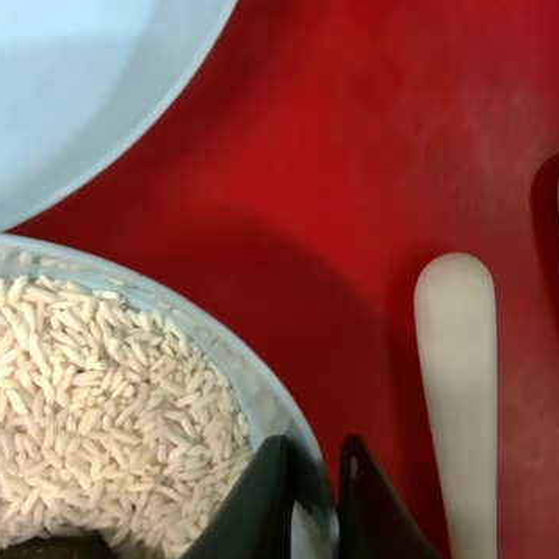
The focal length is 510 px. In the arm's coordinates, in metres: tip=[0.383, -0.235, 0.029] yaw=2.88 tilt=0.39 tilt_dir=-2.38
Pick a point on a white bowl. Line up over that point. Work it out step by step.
White bowl: at (227, 353)
Spot straight below the gripper: (286, 397)
Error right in the image ≈ -0.015 m
Error up in the image ≈ 0.015 m
Image right, in the arm's axes = (cos(yaw), sin(yaw)) = (cos(2.88), sin(2.88)) = (-0.966, 0.259)
Image up, in the arm's axes = (-sin(yaw), cos(yaw)) = (-0.259, -0.966)
Move = error right × image right + error up × image up = -0.015 × (-0.966, 0.259) + 0.015 × (-0.259, -0.966) = (0.011, -0.018) m
New position = tip + move = (0.383, -0.235) + (0.011, -0.018) = (0.394, -0.253) m
Length of the move = √(0.011² + (-0.018)²) = 0.021 m
Lined up already (within 0.02 m)? 0.021 ≥ 0.02, so no
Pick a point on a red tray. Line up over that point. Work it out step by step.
Red tray: at (443, 138)
Spot straight below the gripper: (286, 397)
Error right in the image ≈ 0.040 m
Error up in the image ≈ 0.066 m
Image right, in the arm's axes = (cos(yaw), sin(yaw)) = (cos(2.88), sin(2.88)) = (-0.966, 0.259)
Image up, in the arm's axes = (-sin(yaw), cos(yaw)) = (-0.259, -0.966)
Move = error right × image right + error up × image up = 0.040 × (-0.966, 0.259) + 0.066 × (-0.259, -0.966) = (-0.056, -0.053) m
New position = tip + move = (0.383, -0.235) + (-0.056, -0.053) = (0.327, -0.288) m
Length of the move = √((-0.056)² + (-0.053)²) = 0.077 m
Lined up already (within 0.02 m)? 0.077 ≥ 0.02, so no
